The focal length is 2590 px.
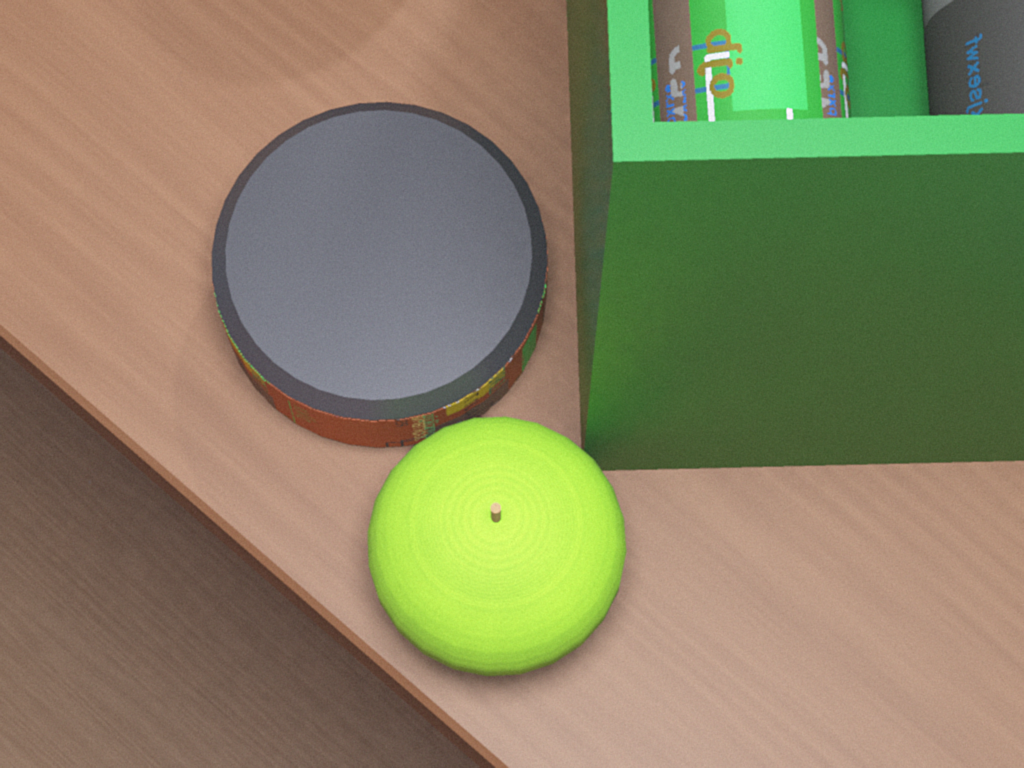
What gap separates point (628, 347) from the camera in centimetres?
56.7

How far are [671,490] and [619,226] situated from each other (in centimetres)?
18.7

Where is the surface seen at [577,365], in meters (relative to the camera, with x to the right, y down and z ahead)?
(0.017, -0.005, 0.678)

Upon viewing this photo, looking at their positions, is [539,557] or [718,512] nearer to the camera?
[539,557]

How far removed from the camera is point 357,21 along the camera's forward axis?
0.706 meters

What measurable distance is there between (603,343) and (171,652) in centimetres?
74.0

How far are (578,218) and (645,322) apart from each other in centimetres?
10.5

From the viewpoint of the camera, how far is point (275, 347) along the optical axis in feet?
2.109

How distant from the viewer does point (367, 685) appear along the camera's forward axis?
1262 millimetres

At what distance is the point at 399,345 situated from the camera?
2.110 ft

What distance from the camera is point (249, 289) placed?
64.7 cm

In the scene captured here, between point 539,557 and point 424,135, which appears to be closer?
point 539,557

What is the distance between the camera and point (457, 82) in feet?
2.299

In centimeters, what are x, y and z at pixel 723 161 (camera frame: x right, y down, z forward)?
(3.8, -4.0, 46.0)

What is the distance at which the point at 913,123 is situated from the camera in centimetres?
46.1

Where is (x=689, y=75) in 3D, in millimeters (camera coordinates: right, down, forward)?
(44, -76, 638)

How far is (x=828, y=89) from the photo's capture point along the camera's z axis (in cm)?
64.1

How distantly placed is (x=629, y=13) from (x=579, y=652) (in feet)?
0.764

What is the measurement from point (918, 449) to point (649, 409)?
83 mm

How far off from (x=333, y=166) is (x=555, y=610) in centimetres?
13.0
